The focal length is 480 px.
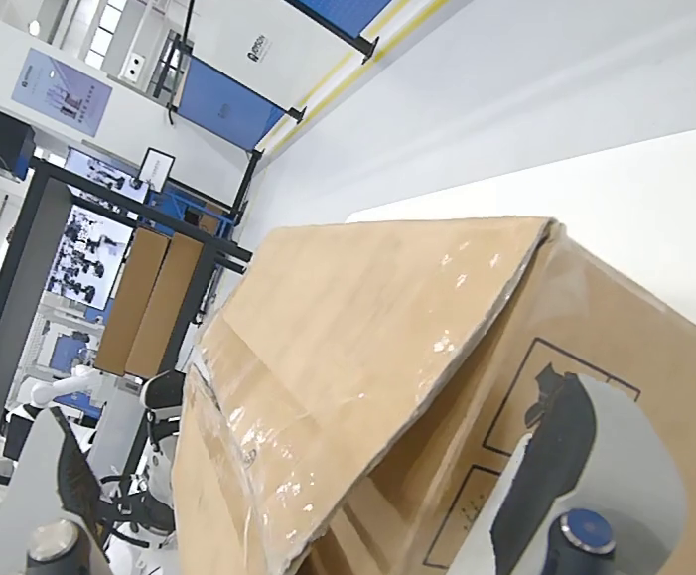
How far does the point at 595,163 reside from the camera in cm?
34.1

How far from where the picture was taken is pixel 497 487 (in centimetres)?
13.2

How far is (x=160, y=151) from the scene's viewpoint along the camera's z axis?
3.507 metres

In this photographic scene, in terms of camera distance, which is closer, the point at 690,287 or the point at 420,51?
the point at 690,287

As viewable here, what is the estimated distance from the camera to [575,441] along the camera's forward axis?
86 mm

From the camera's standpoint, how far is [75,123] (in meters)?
3.282

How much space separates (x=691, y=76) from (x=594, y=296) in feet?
3.924

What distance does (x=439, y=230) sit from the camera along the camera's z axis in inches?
6.98

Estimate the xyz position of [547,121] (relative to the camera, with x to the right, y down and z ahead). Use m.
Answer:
(0.539, -0.443, 1.412)

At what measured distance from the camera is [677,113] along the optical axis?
104.4 centimetres

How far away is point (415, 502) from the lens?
0.429 feet

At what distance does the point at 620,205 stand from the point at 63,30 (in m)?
6.372

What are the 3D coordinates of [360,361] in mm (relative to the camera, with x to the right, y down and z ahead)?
(2, 29, 170)

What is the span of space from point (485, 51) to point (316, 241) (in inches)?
73.57

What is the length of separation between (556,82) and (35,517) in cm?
162.2

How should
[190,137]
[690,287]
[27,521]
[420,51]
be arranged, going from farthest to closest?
[190,137] > [420,51] > [690,287] > [27,521]

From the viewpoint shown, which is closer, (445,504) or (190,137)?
(445,504)

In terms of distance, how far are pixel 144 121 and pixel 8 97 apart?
2.749ft

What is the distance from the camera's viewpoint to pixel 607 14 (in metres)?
1.368

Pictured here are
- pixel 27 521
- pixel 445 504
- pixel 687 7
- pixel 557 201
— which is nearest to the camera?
pixel 27 521

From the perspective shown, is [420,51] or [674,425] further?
[420,51]

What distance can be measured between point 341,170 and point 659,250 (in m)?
2.521

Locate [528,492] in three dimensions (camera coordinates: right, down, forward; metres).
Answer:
(0.034, 0.040, 0.088)
